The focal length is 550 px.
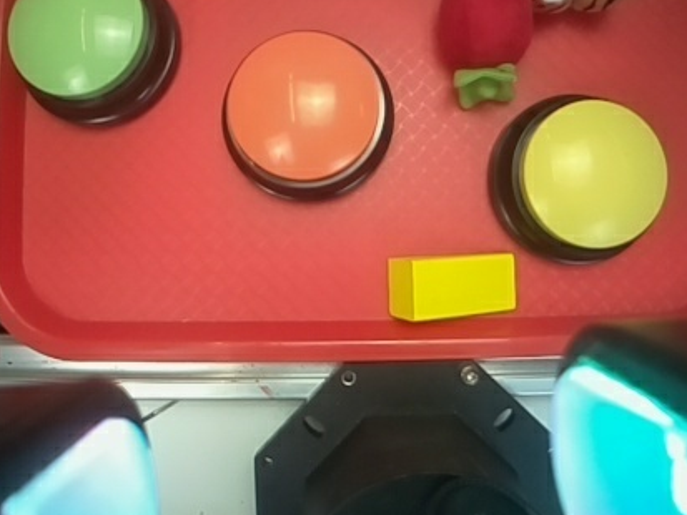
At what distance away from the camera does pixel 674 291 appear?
11.10 inches

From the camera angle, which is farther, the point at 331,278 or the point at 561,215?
the point at 331,278

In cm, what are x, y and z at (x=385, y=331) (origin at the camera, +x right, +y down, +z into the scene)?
(2.1, 3.7, 27.6)

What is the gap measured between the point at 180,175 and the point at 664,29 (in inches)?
10.75

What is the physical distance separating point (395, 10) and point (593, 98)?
0.112 metres

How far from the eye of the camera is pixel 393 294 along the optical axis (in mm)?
278

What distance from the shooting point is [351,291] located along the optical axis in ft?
0.927

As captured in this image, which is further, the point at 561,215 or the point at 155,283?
the point at 155,283

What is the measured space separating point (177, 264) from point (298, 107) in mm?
103

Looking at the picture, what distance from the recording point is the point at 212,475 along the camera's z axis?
0.937ft

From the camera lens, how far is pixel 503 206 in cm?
26.7

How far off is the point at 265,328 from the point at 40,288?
4.68 inches

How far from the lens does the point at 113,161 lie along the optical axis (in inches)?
11.12

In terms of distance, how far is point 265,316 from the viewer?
28.3 cm

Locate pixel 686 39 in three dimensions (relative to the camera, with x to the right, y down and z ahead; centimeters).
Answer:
(18.9, -11.9, 28.0)

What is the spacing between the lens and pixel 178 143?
28.2 centimetres

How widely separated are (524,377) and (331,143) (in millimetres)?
153

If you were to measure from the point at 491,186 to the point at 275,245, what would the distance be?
0.114m

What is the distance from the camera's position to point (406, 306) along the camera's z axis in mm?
266

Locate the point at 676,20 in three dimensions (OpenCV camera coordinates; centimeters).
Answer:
(18.3, -13.0, 27.9)
